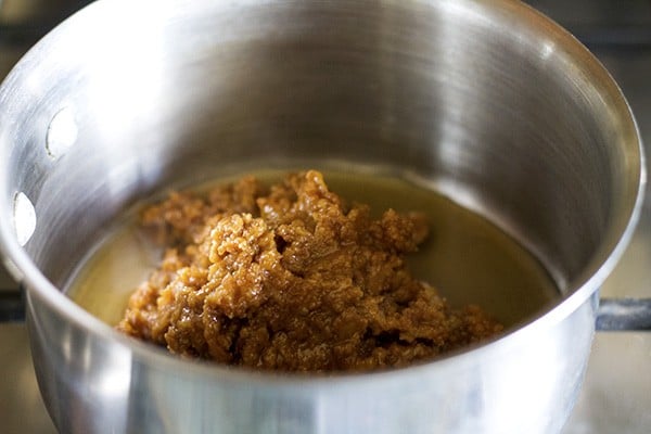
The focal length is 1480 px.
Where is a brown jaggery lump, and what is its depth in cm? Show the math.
Location: (291, 281)
Opposite edges: (161, 265), (499, 327)
Size in pixels = √((499 - 161)² + (327 - 265)²) = 344 px
True size ≈ 9.5 cm
Depth = focal length × true size / size in pixels = 1480 × 9.5 / 344 = 40.9 cm
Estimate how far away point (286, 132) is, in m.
0.465
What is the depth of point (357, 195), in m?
0.460
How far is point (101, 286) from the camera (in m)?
0.434
